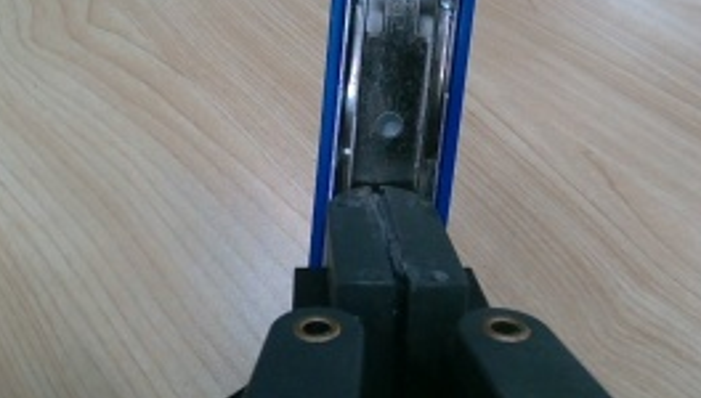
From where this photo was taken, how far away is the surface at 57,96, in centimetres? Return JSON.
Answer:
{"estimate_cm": 22.6}
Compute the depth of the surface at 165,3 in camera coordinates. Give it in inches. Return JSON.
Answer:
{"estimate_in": 10.4}
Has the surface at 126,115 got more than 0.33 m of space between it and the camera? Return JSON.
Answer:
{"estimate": false}
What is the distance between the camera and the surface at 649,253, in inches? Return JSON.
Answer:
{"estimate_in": 7.5}
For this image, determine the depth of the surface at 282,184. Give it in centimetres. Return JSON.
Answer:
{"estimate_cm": 20.2}
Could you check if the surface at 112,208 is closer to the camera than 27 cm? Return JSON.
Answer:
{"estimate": true}
